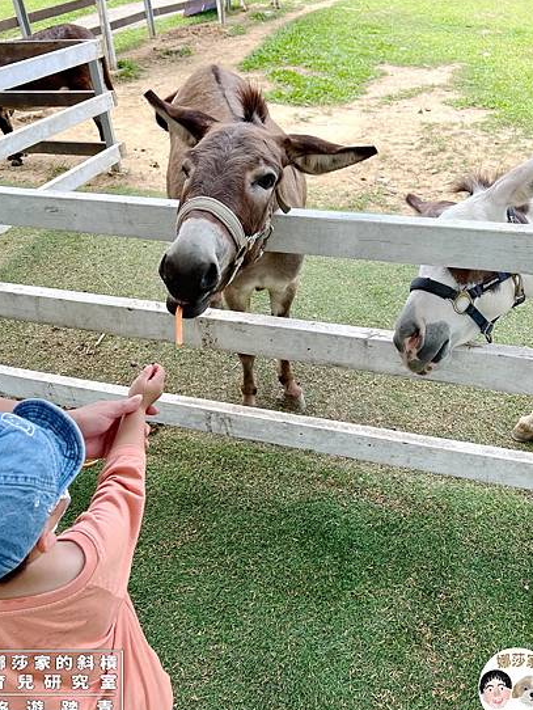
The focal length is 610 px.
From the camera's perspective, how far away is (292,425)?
8.65 feet

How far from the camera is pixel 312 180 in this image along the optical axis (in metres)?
6.69

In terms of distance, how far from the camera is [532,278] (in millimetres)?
2455

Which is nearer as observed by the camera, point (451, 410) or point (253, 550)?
point (253, 550)

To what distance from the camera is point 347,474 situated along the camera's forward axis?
10.0 ft

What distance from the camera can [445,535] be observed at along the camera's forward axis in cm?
270

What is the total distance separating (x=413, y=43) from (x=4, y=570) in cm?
1345

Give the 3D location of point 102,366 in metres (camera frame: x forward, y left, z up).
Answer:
(4.08, 1.10, -0.07)

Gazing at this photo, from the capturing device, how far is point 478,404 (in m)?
3.53

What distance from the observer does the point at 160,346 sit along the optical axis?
4.21 meters

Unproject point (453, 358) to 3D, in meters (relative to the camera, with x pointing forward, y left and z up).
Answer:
(2.23, -0.69, -0.01)

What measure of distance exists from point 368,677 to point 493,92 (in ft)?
29.9

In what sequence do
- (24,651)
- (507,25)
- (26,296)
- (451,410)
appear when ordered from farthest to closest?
(507,25), (451,410), (26,296), (24,651)

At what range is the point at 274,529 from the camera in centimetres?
277

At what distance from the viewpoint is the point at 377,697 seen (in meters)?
2.15

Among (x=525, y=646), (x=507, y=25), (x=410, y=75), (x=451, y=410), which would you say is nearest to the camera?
(x=525, y=646)

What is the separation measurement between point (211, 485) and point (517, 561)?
1420 millimetres

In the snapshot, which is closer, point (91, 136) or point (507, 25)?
point (91, 136)

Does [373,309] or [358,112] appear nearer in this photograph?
[373,309]

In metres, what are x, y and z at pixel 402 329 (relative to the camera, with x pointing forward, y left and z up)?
(2.25, -0.50, 0.09)

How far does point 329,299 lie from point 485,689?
9.64 feet

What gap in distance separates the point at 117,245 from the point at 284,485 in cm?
329

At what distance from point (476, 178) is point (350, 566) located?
1699 millimetres
